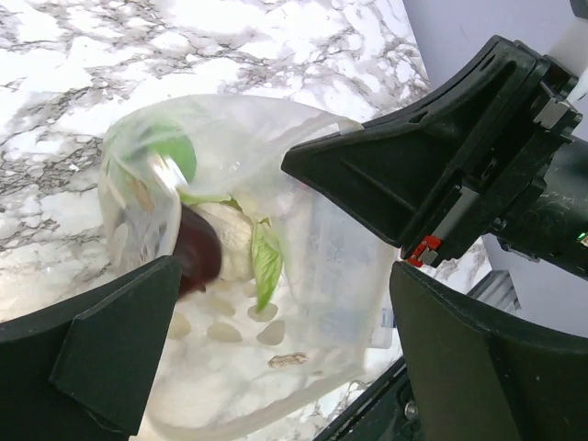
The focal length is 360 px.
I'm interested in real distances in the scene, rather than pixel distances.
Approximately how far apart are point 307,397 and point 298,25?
52.1 centimetres

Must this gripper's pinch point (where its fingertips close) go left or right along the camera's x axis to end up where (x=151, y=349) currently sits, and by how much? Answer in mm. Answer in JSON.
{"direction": "left", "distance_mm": 43}

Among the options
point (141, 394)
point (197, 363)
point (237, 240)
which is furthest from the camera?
point (197, 363)

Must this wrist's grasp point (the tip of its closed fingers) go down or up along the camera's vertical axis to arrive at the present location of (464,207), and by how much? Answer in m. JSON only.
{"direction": "up", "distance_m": 0.026}

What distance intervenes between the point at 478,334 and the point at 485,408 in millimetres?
14

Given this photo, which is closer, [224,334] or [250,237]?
[250,237]

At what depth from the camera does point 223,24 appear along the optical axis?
0.458 m

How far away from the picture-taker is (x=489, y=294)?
2.382 feet

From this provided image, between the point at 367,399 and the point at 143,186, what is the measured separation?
43.6 cm

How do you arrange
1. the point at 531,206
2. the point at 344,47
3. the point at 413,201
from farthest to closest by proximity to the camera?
the point at 344,47 → the point at 413,201 → the point at 531,206

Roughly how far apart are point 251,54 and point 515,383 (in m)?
0.495

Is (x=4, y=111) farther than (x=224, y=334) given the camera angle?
No

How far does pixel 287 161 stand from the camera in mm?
206

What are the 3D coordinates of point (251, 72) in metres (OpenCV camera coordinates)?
(-0.059, -0.201, 0.472)

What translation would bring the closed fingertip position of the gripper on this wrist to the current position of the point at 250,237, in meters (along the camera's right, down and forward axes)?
(-0.035, -0.008, 0.173)

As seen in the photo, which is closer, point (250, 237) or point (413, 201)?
point (413, 201)

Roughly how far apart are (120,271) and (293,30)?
0.411m

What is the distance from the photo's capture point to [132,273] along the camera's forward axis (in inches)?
4.75

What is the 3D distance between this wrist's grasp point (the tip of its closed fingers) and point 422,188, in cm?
8.2

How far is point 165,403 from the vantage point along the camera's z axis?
0.361 meters

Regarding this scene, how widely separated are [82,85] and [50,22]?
6.5 cm

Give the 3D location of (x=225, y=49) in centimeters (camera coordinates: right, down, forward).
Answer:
(-9.0, -22.3, 45.5)

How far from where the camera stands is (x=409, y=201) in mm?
181

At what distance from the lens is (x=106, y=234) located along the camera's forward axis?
1.143 feet

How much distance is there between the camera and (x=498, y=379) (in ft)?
0.222

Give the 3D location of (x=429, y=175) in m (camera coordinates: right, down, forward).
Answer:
(0.064, -0.024, 0.172)

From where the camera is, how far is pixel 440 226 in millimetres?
167
